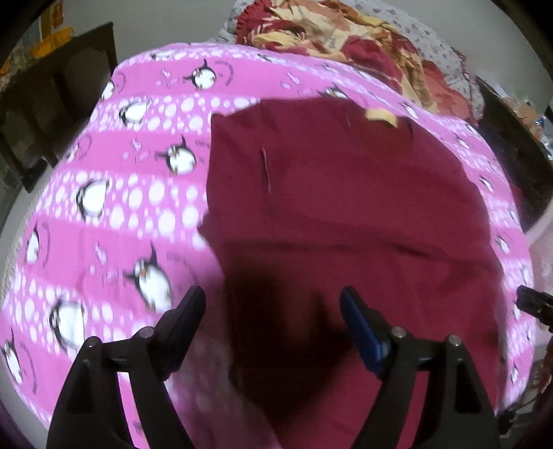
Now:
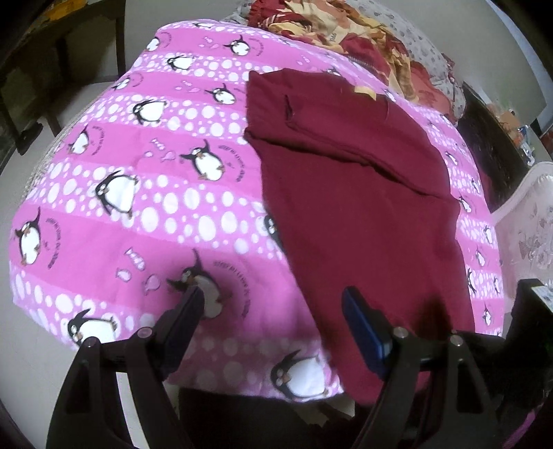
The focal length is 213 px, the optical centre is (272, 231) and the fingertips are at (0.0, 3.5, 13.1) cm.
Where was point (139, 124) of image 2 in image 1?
[81, 220]
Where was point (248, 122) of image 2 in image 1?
[208, 205]
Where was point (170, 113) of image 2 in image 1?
[112, 200]
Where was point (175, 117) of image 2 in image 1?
[118, 206]
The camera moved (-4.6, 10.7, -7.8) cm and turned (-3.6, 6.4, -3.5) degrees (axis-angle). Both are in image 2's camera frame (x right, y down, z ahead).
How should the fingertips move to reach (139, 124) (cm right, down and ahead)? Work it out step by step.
In image 1: (81, 220)
Lens distortion: too large to triangulate
Estimated depth ≈ 21.3 cm
Right of the camera ≈ -17.6 cm
Down from the camera ≈ -14.1 cm
From the fingertips = (right, down, depth) - fingertips = (-17.6, -14.1, 21.3) - (0.0, 3.5, 13.1) = (-17.6, -17.6, 8.2) cm
Between the fingers? no
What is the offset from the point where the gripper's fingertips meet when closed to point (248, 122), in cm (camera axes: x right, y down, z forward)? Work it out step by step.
In image 1: (208, 205)
Lens distortion: large, but it has little effect on this depth
Without the rotation = (208, 205) rotated by (3.6, -6.4, 3.5) degrees = (182, 185)
Parallax in x = 182 - 248 = -66 px
Pixels from centre = 182 - 272 = -90 px
Depth = (focal length * move right - pixels from centre * move ahead) / parallax = (213 * (-4.6) - (-90) * (-7.8)) / (-66) = (-979.8 - 702) / (-66) = -1681.8 / (-66) = 25.5 cm
Right of the camera ≈ -3.3 cm
Down from the camera ≈ -14.4 cm
From the fingertips = (right, down, depth) - fingertips = (-3.3, -14.4, 25.5) - (0.0, 3.5, 13.1) = (-3.3, -17.9, 12.4) cm
Between the fingers? no
